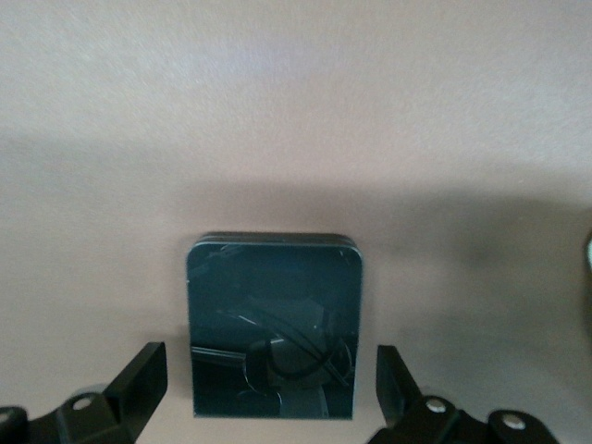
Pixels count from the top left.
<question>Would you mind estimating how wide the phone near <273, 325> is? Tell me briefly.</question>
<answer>Something like 7.1 cm.</answer>
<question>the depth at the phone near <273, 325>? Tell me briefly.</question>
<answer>The camera is 15.1 cm from the phone near <273, 325>.</answer>
